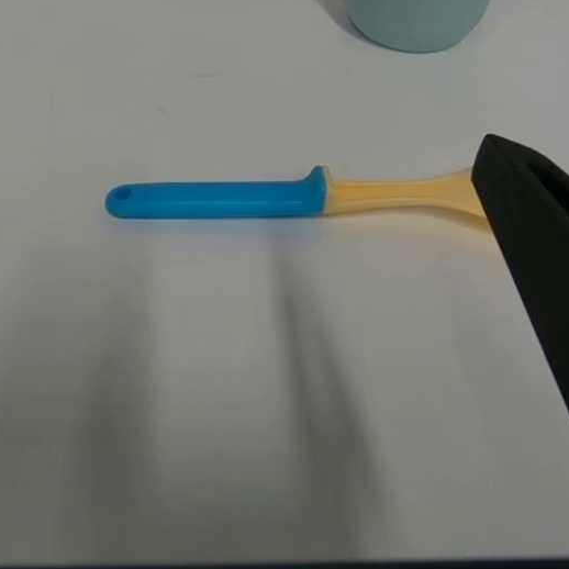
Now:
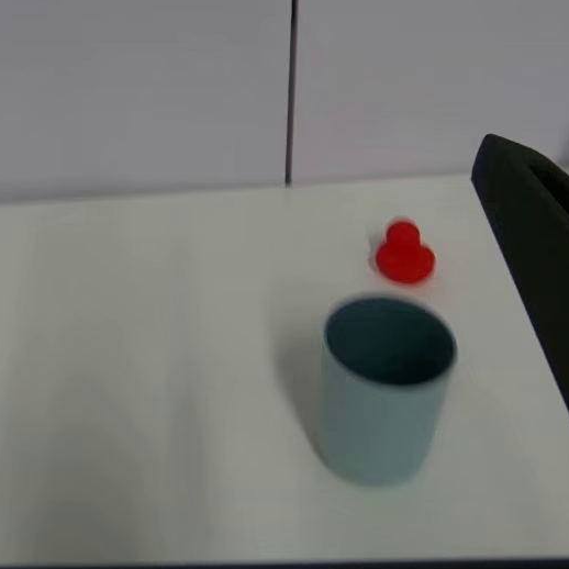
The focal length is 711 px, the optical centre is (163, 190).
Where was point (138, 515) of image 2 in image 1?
[108, 61]
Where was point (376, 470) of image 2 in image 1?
[420, 17]
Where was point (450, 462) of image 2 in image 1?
[509, 40]
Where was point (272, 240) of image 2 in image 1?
out of view
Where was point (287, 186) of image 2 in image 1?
out of view
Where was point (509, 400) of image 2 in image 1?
out of view
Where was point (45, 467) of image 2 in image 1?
out of view
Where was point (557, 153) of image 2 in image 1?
out of view
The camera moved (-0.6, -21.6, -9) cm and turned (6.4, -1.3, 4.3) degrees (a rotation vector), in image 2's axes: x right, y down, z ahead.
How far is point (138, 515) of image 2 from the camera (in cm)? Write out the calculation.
Same point in image 1: (108, 61)
Lens distortion: small
With the camera's turn undone = (108, 61) rotated by (-6.4, 1.3, -4.3) degrees = (118, 146)
Disparity in y = 146 - 515 = -369 px
Pixels from centre = 146 - 190 = -44 px
Depth = (focal length × move down - pixels from centre × move ahead) / disparity = (711 × (-21.6) - (-44) × (-9)) / (-369) = (-15357.6 - 396) / (-369) = -15753.6 / (-369) = 42.7 cm
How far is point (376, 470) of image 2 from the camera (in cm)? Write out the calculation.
Same point in image 1: (420, 17)
Lens distortion: small
With the camera's turn undone = (420, 17) rotated by (-6.4, 1.3, -4.3) degrees = (422, 79)
Disparity in y = 79 - 470 = -391 px
Pixels from centre = 79 - 190 = -111 px
Depth = (focal length × move down - pixels from centre × move ahead) / disparity = (711 × (-21.6) - (-111) × (-9)) / (-391) = (-15357.6 - 999) / (-391) = -16356.6 / (-391) = 41.8 cm
